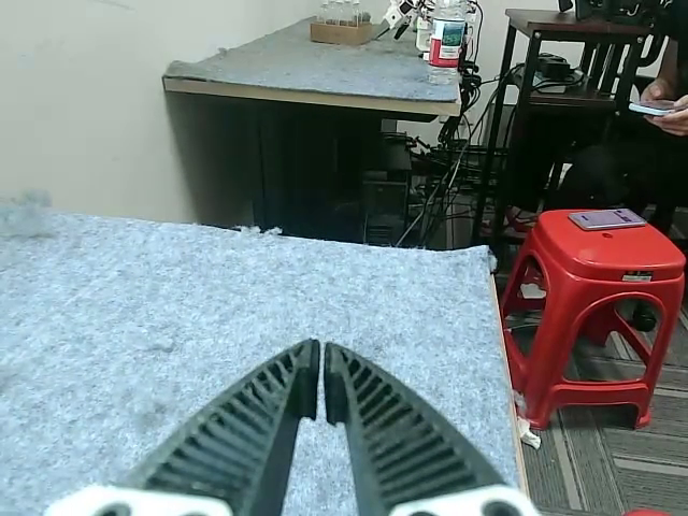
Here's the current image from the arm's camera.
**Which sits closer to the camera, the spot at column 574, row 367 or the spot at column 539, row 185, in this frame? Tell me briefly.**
Looks like the spot at column 574, row 367.

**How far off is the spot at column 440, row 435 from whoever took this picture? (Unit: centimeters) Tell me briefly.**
About 9.2cm.

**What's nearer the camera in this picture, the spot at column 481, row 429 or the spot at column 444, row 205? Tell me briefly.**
The spot at column 481, row 429 is closer to the camera.

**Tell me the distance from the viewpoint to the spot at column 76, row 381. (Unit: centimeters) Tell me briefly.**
It's about 27.1cm away.

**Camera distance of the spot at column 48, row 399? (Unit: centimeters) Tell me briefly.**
Around 25.9cm.

